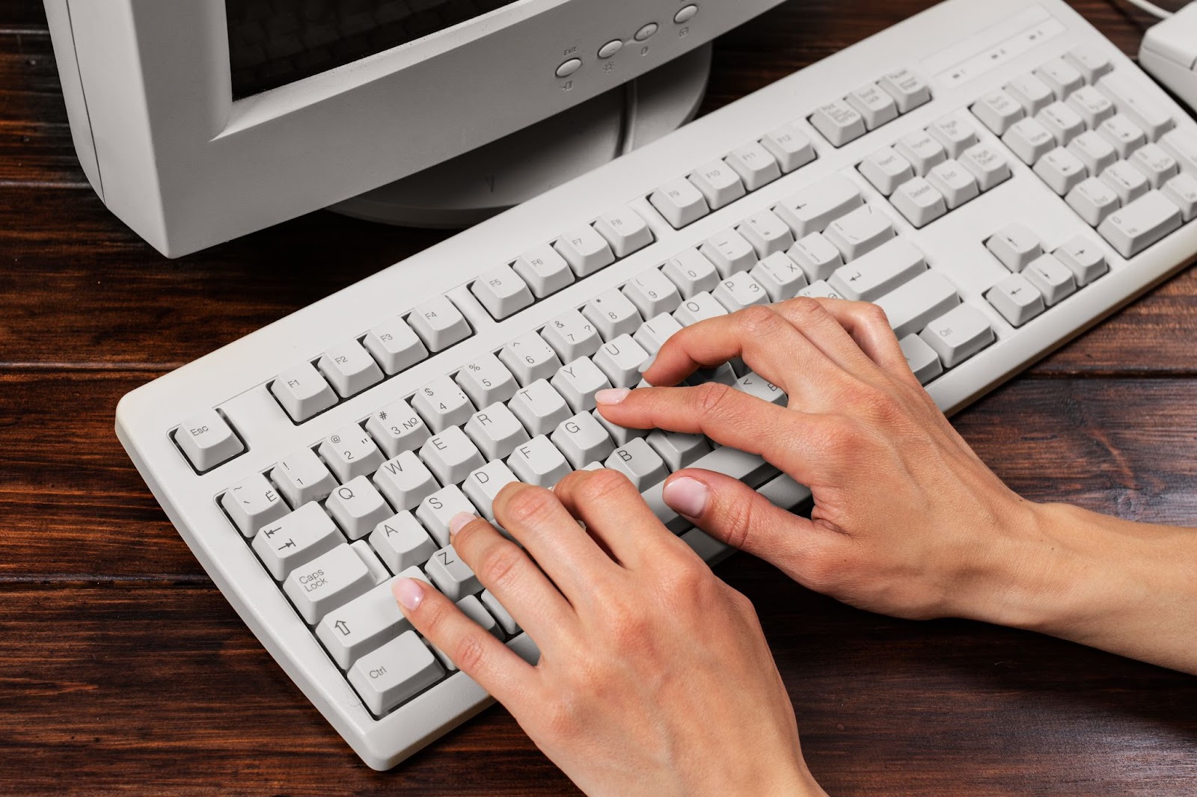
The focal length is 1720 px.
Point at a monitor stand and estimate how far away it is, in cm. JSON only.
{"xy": [542, 152], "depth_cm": 71.6}
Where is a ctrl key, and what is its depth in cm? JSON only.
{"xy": [395, 673], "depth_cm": 55.2}
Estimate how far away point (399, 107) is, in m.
0.63
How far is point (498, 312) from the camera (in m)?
0.63
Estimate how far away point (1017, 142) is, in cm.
70.9
